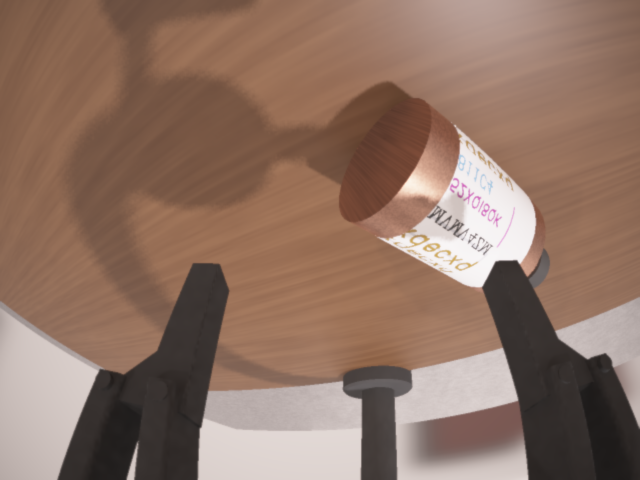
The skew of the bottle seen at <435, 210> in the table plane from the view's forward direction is 60 degrees.
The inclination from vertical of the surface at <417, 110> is 0 degrees.
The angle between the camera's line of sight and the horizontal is 43 degrees.
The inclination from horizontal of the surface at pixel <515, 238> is 36 degrees.
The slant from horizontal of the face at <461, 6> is 0 degrees.
